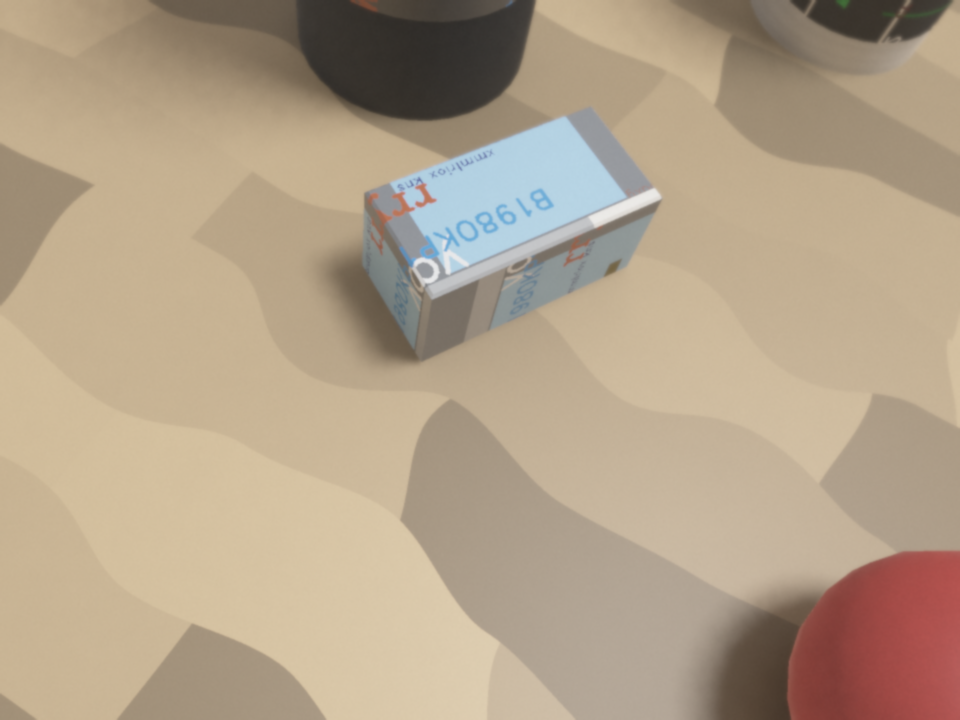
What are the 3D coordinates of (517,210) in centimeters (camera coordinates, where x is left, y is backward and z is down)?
(-1.0, -22.0, -3.8)

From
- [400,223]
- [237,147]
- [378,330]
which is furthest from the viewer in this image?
[237,147]

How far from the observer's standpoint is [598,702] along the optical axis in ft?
0.667

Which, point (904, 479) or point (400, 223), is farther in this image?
point (904, 479)

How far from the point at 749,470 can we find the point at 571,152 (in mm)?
99

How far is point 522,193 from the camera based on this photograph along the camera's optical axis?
0.223m

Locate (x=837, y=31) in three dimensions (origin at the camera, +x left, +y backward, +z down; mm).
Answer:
(-123, -297, -113)

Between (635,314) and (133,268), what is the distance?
14.2 centimetres

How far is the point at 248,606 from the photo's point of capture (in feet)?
0.664

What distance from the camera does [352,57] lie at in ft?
0.842

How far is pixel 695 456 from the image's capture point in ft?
0.772

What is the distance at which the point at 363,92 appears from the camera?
26.7cm

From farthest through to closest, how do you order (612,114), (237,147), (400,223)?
1. (612,114)
2. (237,147)
3. (400,223)

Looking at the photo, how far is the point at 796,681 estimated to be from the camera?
0.185 meters

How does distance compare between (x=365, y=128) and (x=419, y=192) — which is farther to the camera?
(x=365, y=128)

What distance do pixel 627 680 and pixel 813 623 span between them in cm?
4.6

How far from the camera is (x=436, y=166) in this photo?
22.3cm

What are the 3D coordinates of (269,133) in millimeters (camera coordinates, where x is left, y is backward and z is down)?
(64, -265, -69)

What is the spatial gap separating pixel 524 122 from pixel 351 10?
2.63 inches

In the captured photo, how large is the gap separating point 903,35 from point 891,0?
0.75 inches

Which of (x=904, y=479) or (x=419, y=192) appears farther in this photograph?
(x=904, y=479)

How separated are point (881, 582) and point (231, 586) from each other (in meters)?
0.144

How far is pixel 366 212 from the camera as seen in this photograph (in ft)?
0.731
